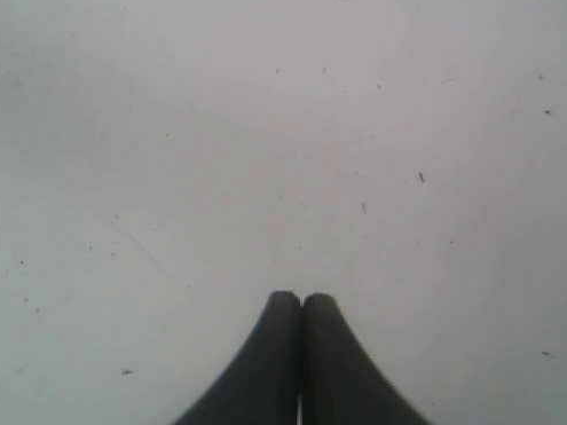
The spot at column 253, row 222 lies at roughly 11.4 inches from the camera.
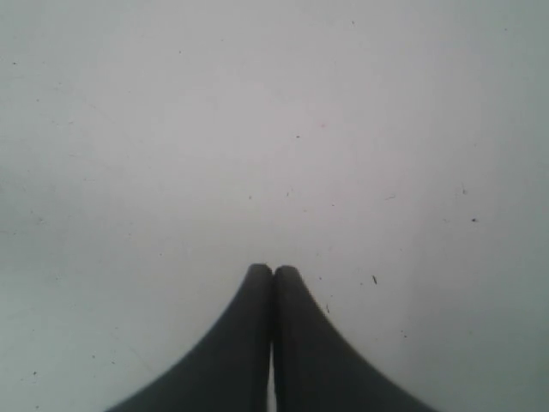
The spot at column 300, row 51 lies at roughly 11.5 inches from the camera.
